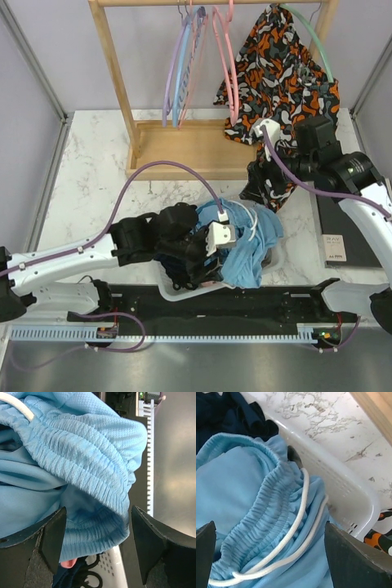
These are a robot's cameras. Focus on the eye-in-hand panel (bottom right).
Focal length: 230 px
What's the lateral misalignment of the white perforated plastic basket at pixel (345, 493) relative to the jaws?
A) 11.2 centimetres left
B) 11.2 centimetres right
B

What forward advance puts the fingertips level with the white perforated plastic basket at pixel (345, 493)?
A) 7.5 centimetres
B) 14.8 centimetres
B

